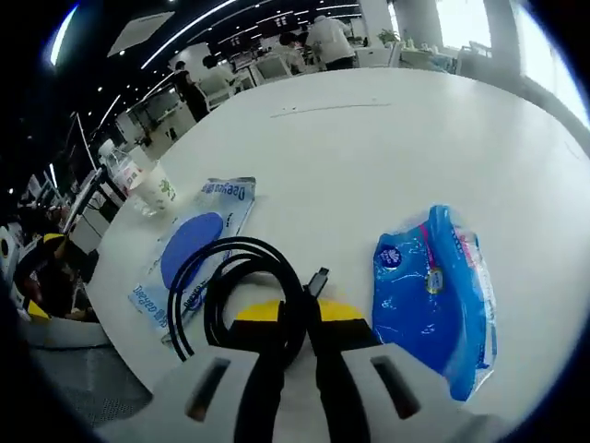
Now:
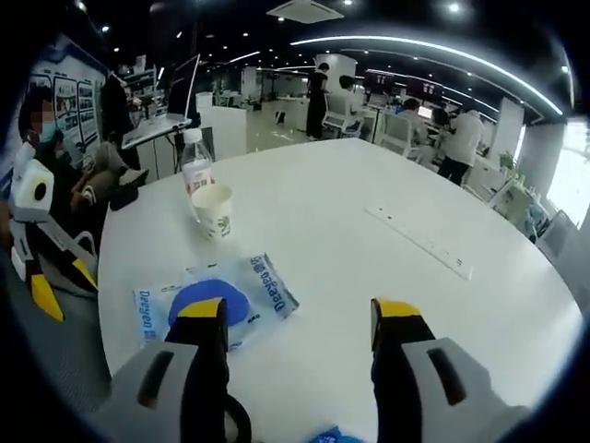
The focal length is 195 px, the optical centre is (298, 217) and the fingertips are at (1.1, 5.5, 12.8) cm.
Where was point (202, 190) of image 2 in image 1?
[135, 180]
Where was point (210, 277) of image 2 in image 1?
[177, 227]
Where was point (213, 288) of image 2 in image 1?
[186, 232]
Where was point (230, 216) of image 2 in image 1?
[167, 180]
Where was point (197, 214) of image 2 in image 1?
[142, 199]
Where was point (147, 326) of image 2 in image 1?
[153, 310]
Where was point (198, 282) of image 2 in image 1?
[171, 239]
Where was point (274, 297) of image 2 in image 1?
[233, 192]
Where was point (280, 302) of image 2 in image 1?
[240, 190]
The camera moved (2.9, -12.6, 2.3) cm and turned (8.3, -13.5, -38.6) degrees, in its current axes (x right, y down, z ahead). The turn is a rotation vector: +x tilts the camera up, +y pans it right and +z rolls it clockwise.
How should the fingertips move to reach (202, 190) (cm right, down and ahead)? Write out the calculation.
Same point in image 1: (135, 180)
Lens distortion: too large to triangulate
Depth by eye ≈ 30.1 cm
Right of the camera ≈ -16.3 cm
Down from the camera ≈ -4.6 cm
From the fingertips = (right, down, depth) - fingertips = (-16.3, -4.6, 30.1) - (1.1, 5.5, 12.8) = (-17.4, -10.1, 17.3) cm
If I closed now, would that point be between the fingertips? no
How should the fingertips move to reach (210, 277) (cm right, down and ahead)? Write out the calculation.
Same point in image 1: (177, 227)
Lens distortion: too large to triangulate
Depth by eye ≈ 24.8 cm
Right of the camera ≈ -12.5 cm
Down from the camera ≈ 8.5 cm
From the fingertips = (right, down, depth) - fingertips = (-12.5, 8.5, 24.8) - (1.1, 5.5, 12.8) = (-13.6, 3.0, 12.0) cm
If I closed now, would that point be between the fingertips? no
